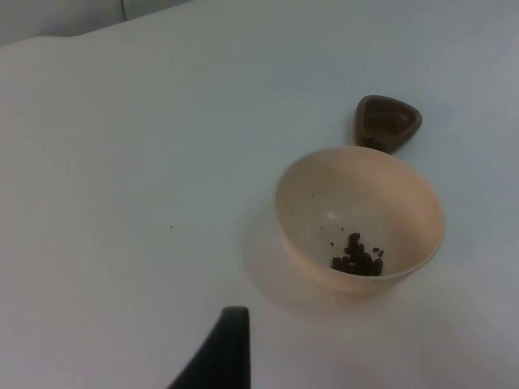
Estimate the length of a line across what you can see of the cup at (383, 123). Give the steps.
Physical span ≈ 7.1 cm
Opposite edges: (355, 116), (416, 132)
Span in the image = sqrt((416 - 355)^2 + (132 - 116)^2) = 63 px
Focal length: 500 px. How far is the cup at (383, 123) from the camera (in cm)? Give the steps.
Distance = focal length * physical span / span in the image = 500 * 7.1 / 63 = 56.3 cm
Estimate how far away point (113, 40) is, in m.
0.691
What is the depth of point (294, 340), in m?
0.413
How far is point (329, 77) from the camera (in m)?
0.657
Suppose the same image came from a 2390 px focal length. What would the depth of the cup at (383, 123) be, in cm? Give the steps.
Distance = focal length * physical span / span in the image = 2390 * 7.1 / 63 = 269.3 cm
